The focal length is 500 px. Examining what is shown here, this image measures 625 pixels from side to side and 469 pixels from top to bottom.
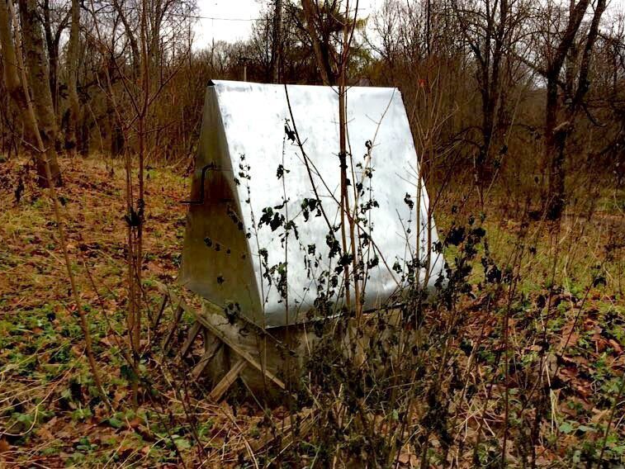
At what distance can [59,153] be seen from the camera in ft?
30.4

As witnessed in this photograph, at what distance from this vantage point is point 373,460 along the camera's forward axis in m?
1.72

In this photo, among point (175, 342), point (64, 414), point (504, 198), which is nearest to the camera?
point (64, 414)

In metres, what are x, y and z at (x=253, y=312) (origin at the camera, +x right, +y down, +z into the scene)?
(-0.34, 0.45, 2.87)

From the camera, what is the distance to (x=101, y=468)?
248 cm

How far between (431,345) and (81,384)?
231 centimetres

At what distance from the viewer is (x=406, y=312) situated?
7.82 ft

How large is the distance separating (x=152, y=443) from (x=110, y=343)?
4.42 ft

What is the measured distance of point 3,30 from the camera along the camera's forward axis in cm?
569

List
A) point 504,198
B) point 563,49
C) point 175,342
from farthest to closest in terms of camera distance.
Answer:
point 504,198 > point 563,49 > point 175,342

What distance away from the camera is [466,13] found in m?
10.4

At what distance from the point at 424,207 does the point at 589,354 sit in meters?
1.56

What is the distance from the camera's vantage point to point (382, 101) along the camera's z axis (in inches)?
145

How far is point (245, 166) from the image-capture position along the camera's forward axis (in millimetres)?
2861

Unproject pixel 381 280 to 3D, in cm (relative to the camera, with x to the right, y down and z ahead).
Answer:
(46, 31, 331)

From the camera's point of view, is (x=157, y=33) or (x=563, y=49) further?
(x=563, y=49)

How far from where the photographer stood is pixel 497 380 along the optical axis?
292cm

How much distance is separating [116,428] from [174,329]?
67 cm

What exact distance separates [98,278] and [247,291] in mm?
2591

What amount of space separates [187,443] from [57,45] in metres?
13.7

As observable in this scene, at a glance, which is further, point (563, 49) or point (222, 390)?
point (563, 49)

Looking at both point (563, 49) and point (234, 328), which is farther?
point (563, 49)

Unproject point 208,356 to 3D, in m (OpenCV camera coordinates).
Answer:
(-0.73, 0.85, 3.46)
